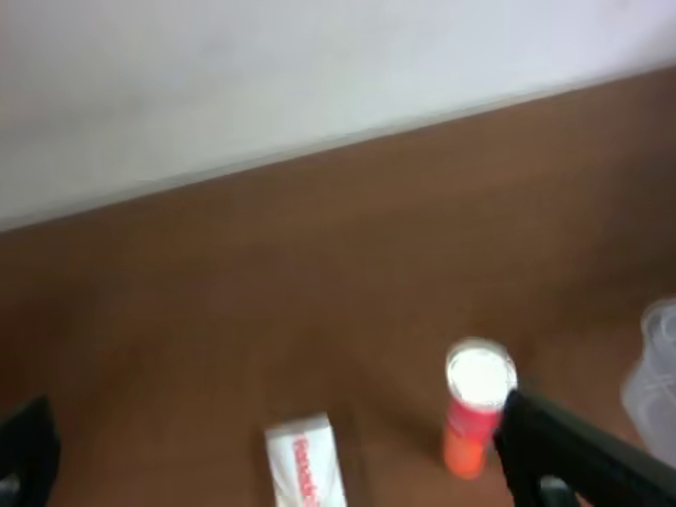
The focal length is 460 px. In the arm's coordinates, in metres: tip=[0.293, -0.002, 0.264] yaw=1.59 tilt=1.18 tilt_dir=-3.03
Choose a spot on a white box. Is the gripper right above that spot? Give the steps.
White box: pixel (303, 466)
Going straight down, the gripper lands: below the image
Error right in the image ≈ -0.039 m
Error up in the image ≈ 0.061 m
Image right, in the arm's axes = (cos(yaw), sin(yaw)) = (cos(1.59), sin(1.59)) = (-0.019, 1.000)
Image up, in the arm's axes = (-sin(yaw), cos(yaw)) = (-1.000, -0.019)
Move = error right × image right + error up × image up = -0.039 × (-0.019, 1.000) + 0.061 × (-1.000, -0.019) = (-0.060, -0.040) m
Goal = tip + move = (0.293, -0.002) + (-0.060, -0.040) = (0.233, -0.042) m
Distance to move = √((-0.060)² + (-0.040)²) = 0.072 m
Lined up (within 0.02 m)? 0.072 ≥ 0.02, so no
